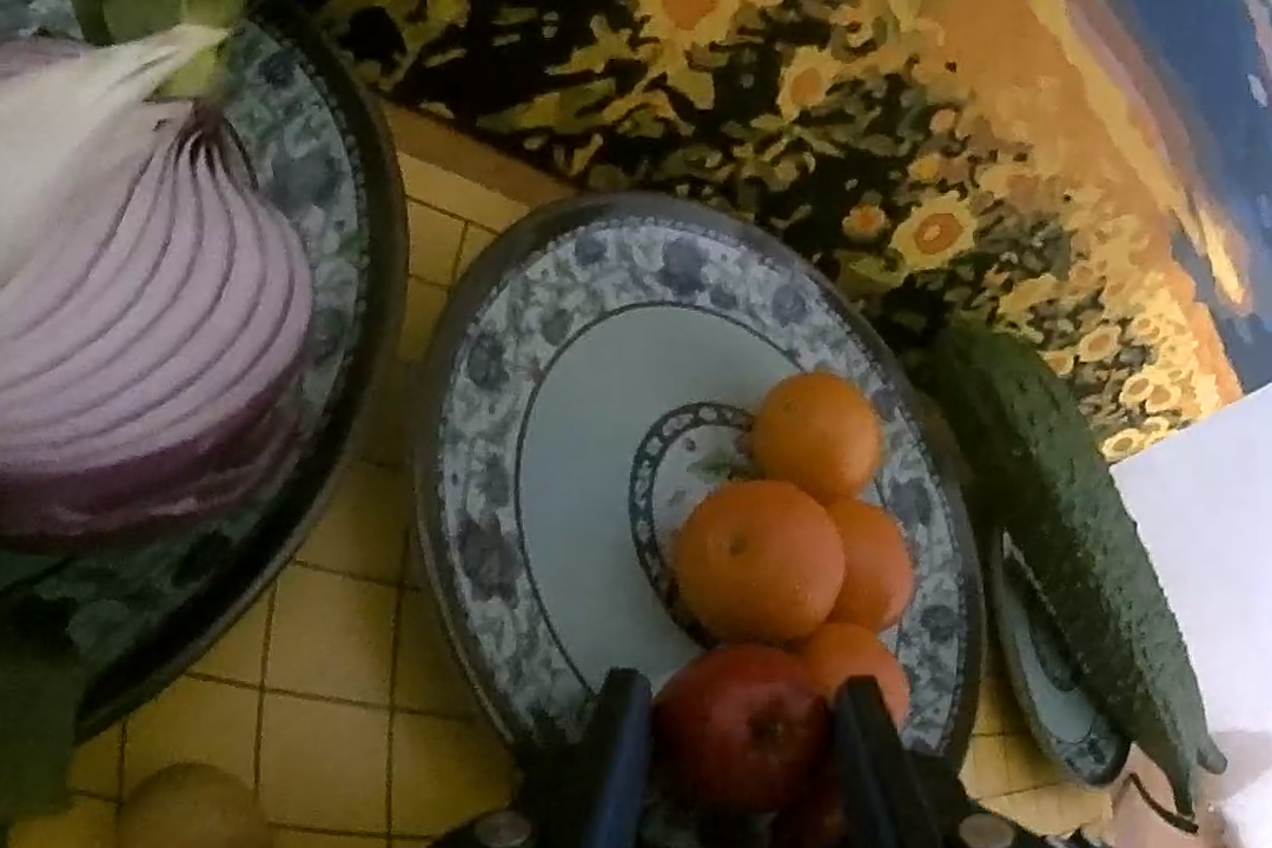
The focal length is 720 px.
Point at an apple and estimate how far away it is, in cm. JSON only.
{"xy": [742, 722], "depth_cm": 11.3}
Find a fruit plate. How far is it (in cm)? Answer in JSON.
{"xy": [598, 365], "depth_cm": 16.4}
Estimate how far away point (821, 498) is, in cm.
17.4
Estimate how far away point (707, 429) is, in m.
0.182
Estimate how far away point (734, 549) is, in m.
0.142
